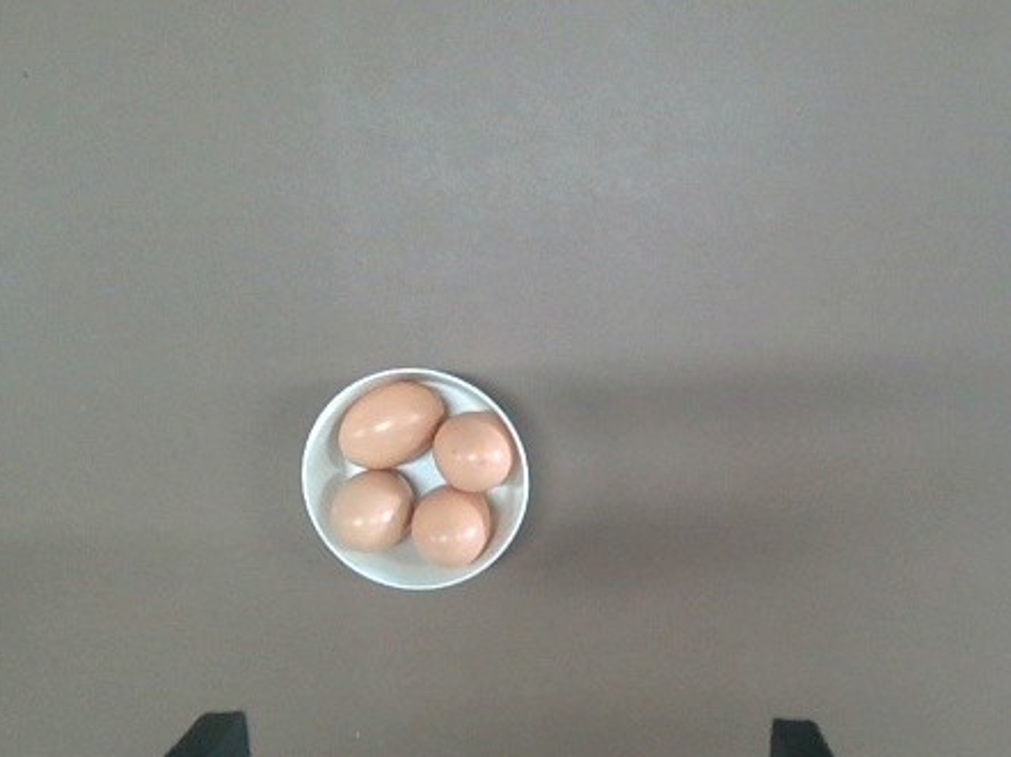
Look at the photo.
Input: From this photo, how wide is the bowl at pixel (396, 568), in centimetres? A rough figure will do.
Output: 12
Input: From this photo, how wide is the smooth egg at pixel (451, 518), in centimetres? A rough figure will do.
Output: 4
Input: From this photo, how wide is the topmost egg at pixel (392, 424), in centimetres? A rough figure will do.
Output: 4
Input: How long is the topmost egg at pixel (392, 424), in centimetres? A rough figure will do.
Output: 6
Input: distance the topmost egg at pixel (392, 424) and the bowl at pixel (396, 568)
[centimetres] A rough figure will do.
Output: 8
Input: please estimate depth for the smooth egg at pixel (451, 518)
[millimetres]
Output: 465
